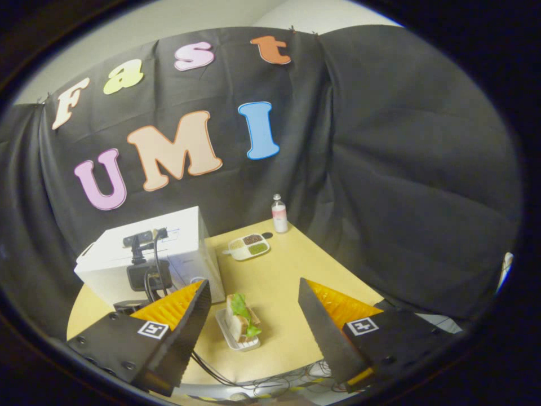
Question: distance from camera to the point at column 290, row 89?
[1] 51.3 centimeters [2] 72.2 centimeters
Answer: 2

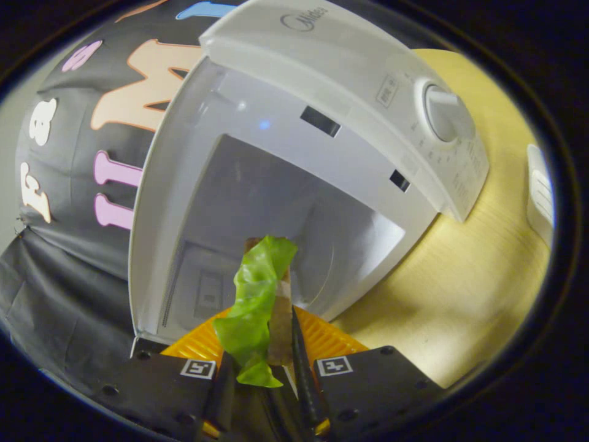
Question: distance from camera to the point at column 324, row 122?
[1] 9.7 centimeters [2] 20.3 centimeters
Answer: 1

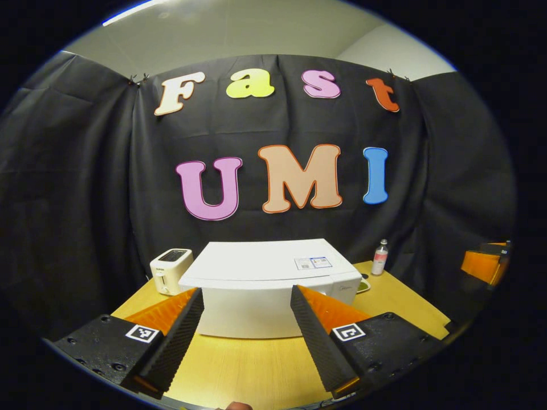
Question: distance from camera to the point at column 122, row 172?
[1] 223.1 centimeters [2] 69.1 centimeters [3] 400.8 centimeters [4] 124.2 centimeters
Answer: 2

